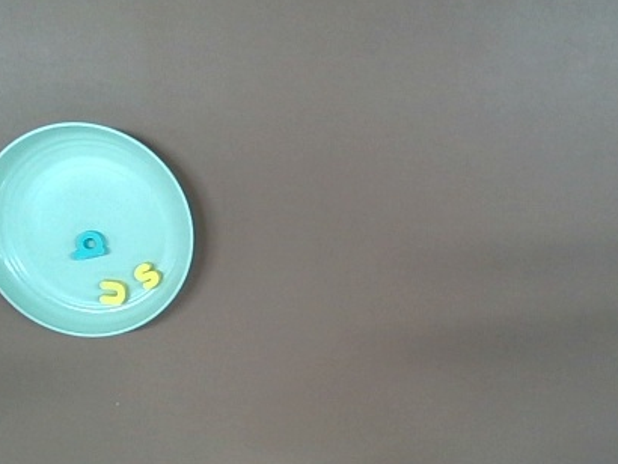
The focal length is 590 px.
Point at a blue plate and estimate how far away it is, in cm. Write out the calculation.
Position in the image: (80, 210)
Endpoints: (3, 149), (163, 309)
Apparent size = √((163 - 3)² + (309 - 149)²) = 226 px
True size ≈ 20.0 cm
Distance = focal length · true size / apparent size = 590 · 20.0 / 226 = 52.2 cm
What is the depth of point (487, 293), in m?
0.584
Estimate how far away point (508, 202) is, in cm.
56.2
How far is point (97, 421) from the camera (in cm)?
60.5
